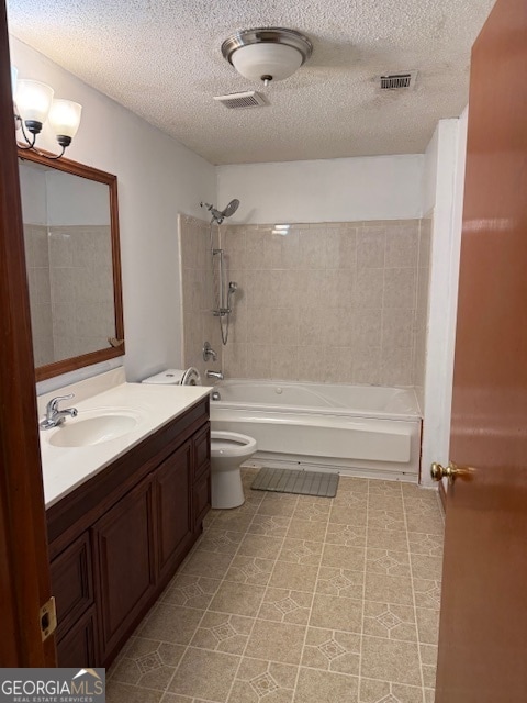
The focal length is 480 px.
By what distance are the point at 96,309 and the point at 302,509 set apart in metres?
1.73

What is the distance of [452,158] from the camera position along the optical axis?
2961 millimetres

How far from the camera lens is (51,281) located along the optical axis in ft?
7.13

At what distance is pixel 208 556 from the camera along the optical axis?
8.29 feet

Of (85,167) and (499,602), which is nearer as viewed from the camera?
(499,602)

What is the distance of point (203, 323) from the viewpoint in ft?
13.0

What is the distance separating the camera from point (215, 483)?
301 cm

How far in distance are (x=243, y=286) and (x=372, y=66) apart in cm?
238

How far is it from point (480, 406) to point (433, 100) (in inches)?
87.0

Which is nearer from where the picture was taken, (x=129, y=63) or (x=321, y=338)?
(x=129, y=63)

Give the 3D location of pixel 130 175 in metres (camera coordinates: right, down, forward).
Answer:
(-0.76, -1.00, 2.74)

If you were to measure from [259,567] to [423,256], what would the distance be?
2499mm

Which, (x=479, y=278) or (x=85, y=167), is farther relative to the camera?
(x=85, y=167)

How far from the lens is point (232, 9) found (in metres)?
1.68

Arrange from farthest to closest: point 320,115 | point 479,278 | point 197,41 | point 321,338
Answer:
point 321,338, point 320,115, point 197,41, point 479,278

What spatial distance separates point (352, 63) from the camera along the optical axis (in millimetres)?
2111

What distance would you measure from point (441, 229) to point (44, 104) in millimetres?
2312

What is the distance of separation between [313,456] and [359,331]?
3.96ft

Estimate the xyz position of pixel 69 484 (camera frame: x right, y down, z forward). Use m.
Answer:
(-0.59, 0.41, 1.47)

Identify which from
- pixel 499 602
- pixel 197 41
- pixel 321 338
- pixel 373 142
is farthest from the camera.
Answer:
pixel 321 338

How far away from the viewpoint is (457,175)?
2.93m

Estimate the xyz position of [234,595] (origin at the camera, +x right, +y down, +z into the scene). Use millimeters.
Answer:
(-134, 1129, 2227)

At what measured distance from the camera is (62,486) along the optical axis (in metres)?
1.46
